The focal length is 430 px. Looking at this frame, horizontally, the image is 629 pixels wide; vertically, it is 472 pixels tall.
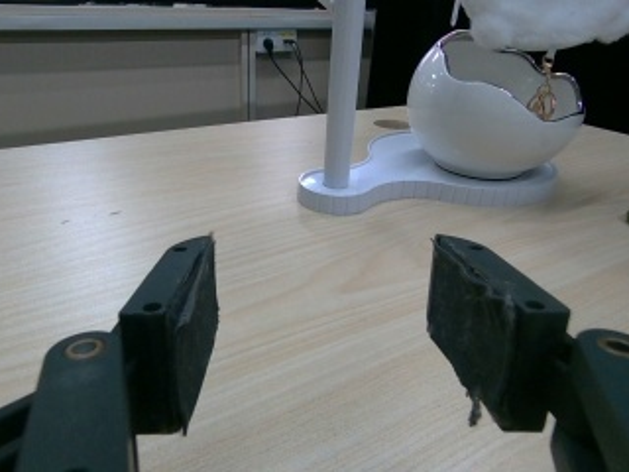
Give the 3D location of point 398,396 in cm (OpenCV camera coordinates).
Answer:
(3.3, 6.3, 17.0)

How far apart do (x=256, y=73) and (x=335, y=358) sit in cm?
156.9

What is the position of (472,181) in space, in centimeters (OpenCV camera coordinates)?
(12.6, -4.3, 34.7)

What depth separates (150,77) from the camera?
139.4cm

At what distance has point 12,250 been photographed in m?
0.243

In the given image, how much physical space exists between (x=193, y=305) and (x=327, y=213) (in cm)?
23.6

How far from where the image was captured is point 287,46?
1.593 m

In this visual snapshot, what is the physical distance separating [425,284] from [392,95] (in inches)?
52.41

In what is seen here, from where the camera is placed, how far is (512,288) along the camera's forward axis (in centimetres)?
7.9

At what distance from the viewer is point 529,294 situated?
0.076 metres

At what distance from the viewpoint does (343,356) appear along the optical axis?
0.187 meters

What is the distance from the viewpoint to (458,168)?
35.0 cm

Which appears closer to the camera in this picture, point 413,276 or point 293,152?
point 413,276

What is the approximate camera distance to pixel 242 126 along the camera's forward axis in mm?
511

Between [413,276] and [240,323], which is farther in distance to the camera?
[413,276]

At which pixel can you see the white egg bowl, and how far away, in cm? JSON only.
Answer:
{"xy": [488, 118], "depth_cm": 30.9}

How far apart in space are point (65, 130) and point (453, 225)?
140.0 centimetres

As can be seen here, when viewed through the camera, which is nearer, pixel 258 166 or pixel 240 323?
pixel 240 323
